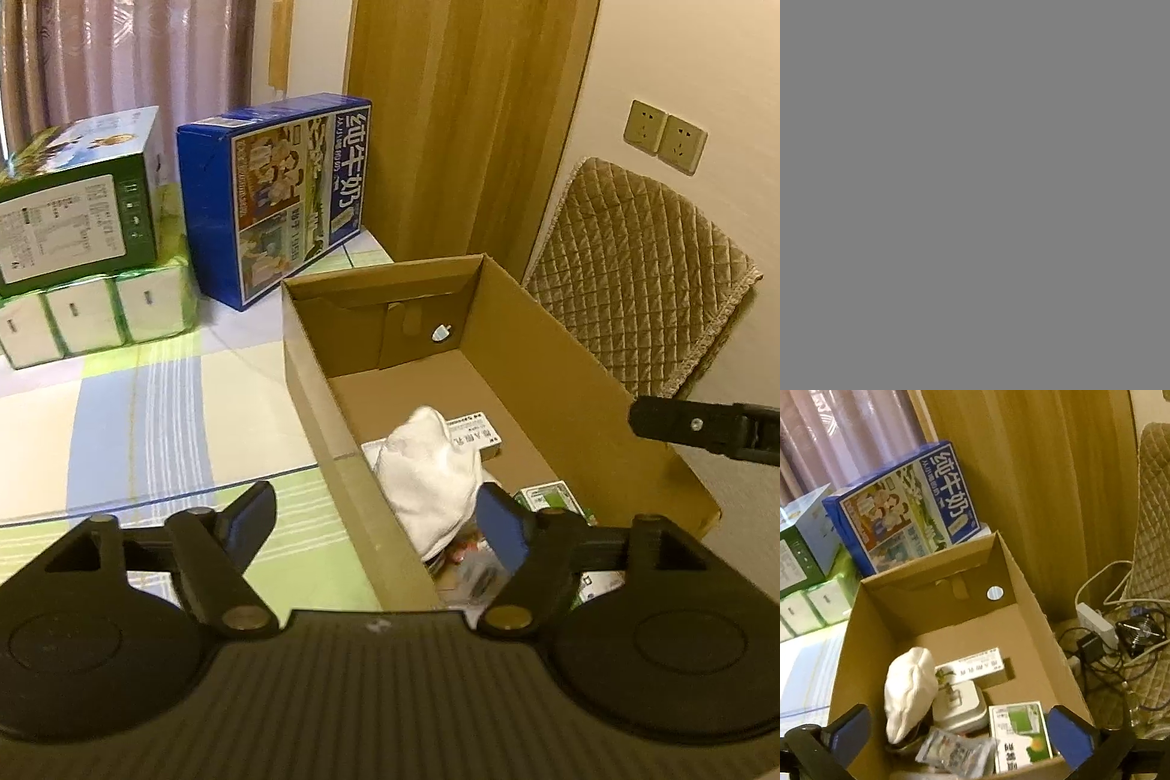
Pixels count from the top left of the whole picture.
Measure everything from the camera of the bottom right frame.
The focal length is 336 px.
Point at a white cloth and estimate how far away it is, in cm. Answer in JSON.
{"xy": [911, 689], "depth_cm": 33.0}
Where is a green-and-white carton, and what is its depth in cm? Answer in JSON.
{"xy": [1020, 736], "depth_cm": 31.3}
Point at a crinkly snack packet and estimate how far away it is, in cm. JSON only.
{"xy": [956, 751], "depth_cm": 31.4}
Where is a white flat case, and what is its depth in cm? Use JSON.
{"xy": [964, 707], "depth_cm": 35.9}
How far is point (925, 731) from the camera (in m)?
0.354
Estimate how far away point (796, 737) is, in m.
0.082
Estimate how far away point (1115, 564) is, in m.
0.908
